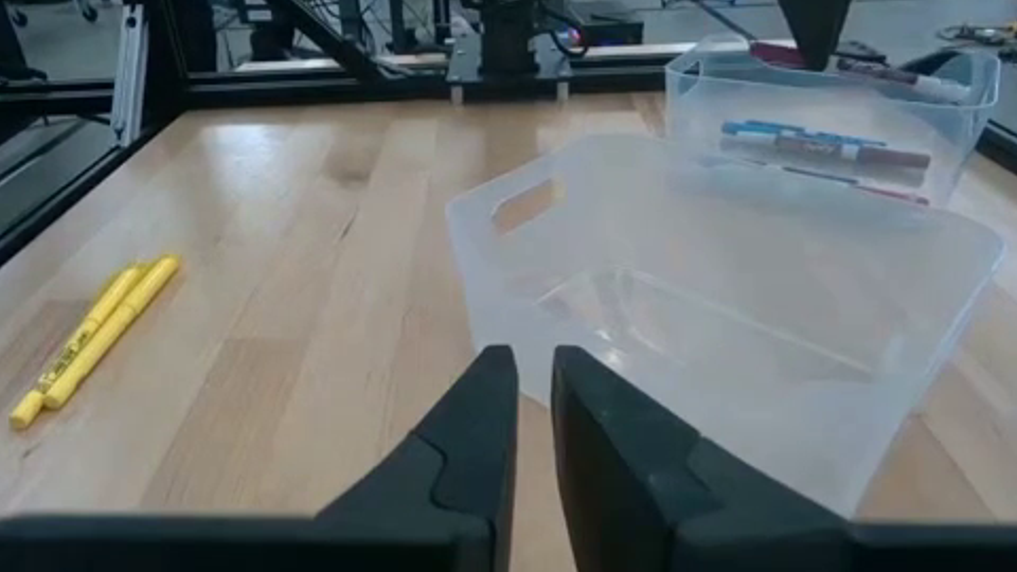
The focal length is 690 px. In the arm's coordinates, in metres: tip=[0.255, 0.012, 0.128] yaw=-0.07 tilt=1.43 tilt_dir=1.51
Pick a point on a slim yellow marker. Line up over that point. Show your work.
Slim yellow marker: at (119, 287)
Where the gripper would land: below the picture
Gap right in the picture ≈ -0.220 m
Gap up in the picture ≈ 0.262 m
Picture right, in the arm's axes = (cos(yaw), sin(yaw)) = (cos(-0.07), sin(-0.07)) = (0.998, -0.070)
Picture up, in the arm's axes = (-sin(yaw), cos(yaw)) = (0.070, 0.998)
Move = gap right · picture right + gap up · picture up = -0.220 · (0.998, -0.070) + 0.262 · (0.070, 0.998) = (-0.201, 0.277) m
Goal = tip + move = (0.255, 0.012) + (-0.201, 0.277) = (0.054, 0.289) m
Distance to move = √((-0.201)² + 0.277²) = 0.342 m
Already lined up (within 0.02 m)? 0.342 ≥ 0.02, so no
